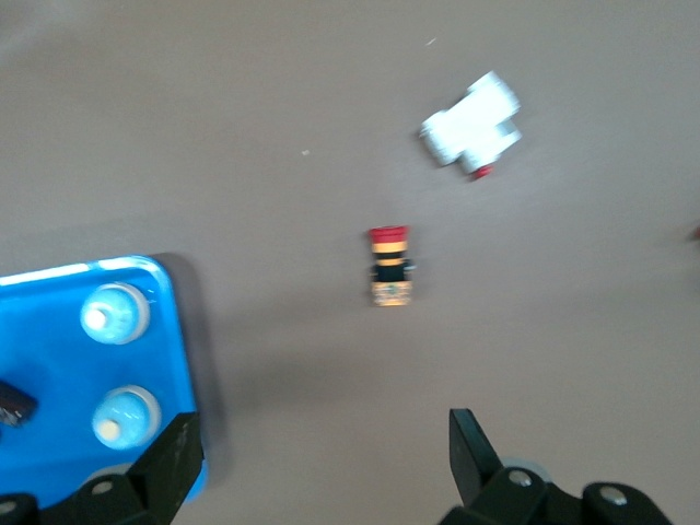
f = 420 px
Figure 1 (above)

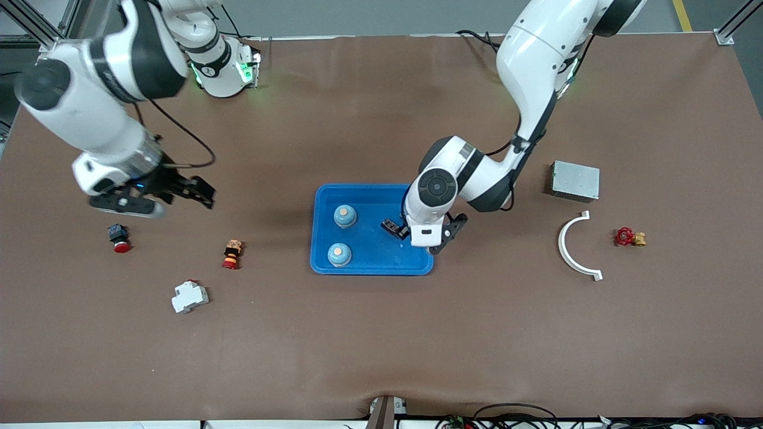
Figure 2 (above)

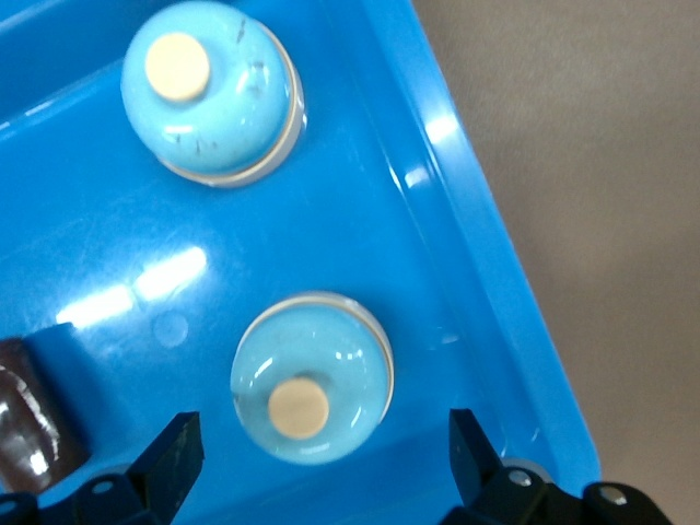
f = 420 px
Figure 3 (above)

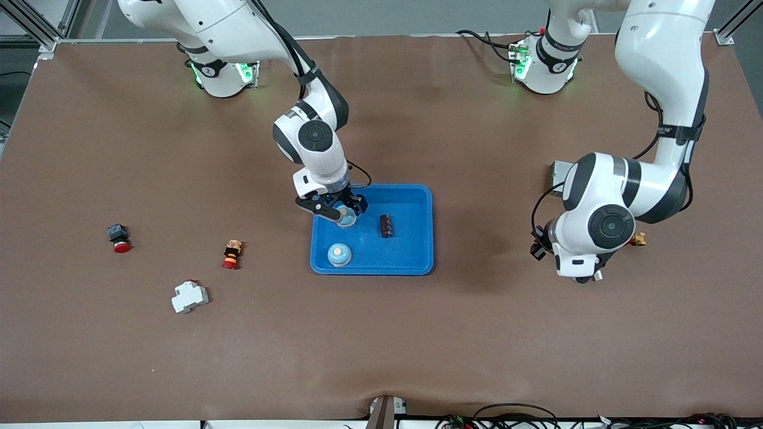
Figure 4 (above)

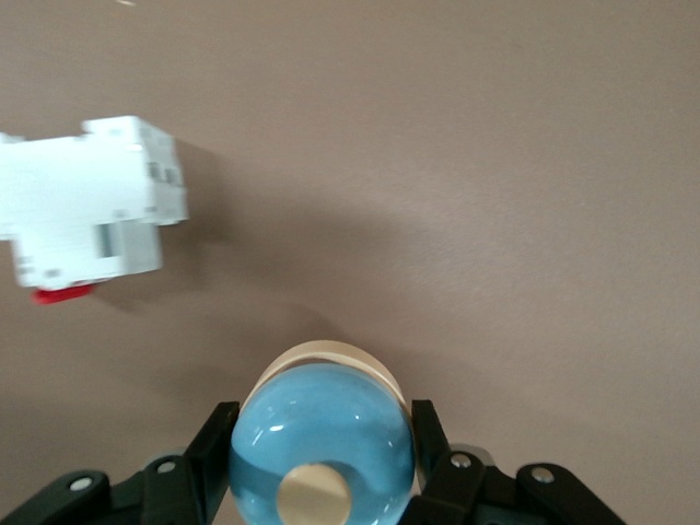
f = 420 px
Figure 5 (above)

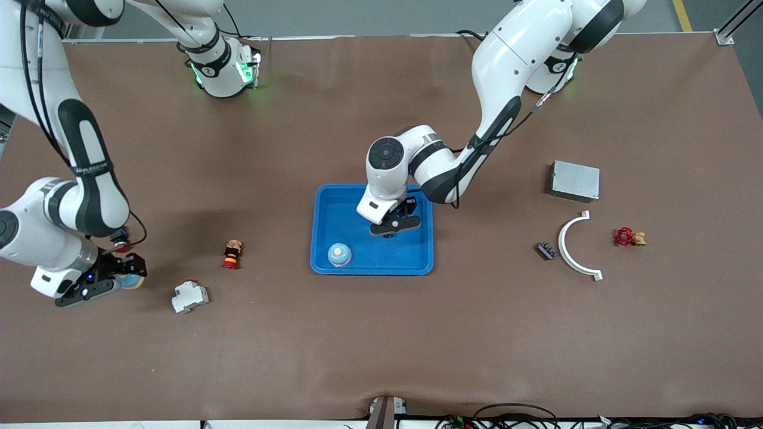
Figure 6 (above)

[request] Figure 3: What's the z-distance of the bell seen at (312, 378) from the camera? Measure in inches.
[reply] Roughly 5.5 inches.
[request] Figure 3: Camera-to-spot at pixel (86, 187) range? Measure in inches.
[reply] Its depth is about 7.0 inches.
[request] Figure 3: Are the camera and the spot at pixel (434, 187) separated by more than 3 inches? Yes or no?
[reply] Yes.
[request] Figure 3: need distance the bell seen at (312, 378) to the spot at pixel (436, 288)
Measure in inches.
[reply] Best guess: 2.5 inches.
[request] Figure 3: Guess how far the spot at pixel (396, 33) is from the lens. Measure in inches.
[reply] About 5.5 inches from the camera.
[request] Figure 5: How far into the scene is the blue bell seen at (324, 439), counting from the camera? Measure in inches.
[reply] 4.5 inches from the camera.
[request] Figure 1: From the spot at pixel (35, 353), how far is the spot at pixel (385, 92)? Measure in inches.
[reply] It's about 18.8 inches.
